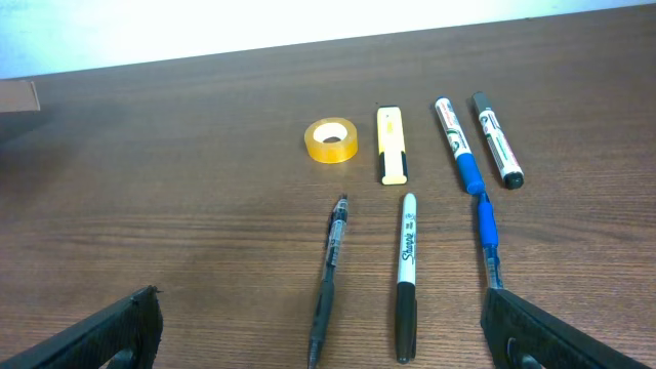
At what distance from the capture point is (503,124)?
34.5 cm

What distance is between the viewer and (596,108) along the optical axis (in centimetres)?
34.2

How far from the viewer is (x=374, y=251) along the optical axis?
26.0 cm

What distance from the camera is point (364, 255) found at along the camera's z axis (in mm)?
259

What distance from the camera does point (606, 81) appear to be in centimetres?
37.3

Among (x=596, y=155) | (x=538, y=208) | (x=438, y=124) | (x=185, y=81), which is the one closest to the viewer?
(x=538, y=208)

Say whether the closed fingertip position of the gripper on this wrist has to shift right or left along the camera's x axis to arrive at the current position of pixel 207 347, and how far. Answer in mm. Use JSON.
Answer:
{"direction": "left", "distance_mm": 80}

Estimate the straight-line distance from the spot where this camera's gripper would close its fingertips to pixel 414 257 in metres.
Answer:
0.16

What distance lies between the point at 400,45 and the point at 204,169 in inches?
13.90

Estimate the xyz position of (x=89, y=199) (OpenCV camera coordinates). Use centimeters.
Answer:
(-25.7, 1.8, 36.0)

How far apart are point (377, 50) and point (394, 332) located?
16.77 inches

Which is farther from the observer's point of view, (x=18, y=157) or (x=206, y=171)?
(x=18, y=157)

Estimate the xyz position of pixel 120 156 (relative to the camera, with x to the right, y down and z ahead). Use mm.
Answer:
(-254, -33, 410)

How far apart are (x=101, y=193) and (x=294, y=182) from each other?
0.22 m

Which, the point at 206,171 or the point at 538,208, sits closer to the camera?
the point at 538,208

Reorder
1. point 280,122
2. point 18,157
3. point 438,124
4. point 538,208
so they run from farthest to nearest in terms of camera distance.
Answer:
point 18,157 > point 280,122 > point 438,124 > point 538,208

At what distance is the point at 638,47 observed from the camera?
41.2 centimetres

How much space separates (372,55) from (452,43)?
0.12 metres

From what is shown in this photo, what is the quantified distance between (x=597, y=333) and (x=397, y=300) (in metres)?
0.12

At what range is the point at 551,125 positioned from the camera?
1.093ft

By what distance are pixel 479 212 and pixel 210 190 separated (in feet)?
0.83

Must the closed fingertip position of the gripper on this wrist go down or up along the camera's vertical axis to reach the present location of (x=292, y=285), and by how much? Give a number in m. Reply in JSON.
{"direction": "down", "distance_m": 0.042}

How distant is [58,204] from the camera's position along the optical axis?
360 mm

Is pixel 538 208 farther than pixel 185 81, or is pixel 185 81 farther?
pixel 185 81

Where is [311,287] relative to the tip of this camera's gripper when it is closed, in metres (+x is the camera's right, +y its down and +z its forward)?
(-0.010, 0.043, 0.152)

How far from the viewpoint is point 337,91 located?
1.450 ft

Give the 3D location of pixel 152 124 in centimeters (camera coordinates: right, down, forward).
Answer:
(-23.8, -8.1, 45.5)
